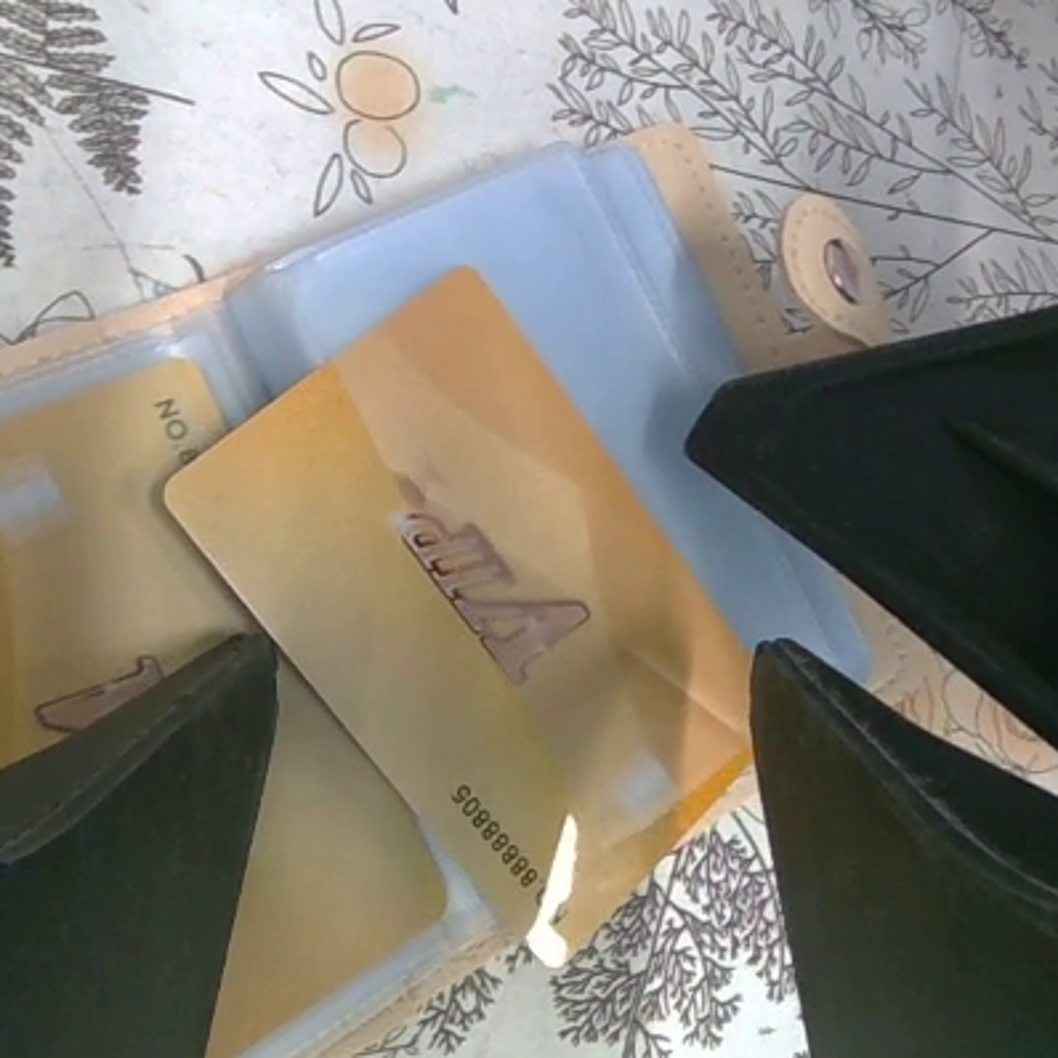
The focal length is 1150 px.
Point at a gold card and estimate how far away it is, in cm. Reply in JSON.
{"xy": [421, 522], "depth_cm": 15.8}
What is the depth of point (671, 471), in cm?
18.1
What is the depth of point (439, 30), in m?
0.178
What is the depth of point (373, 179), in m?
0.171
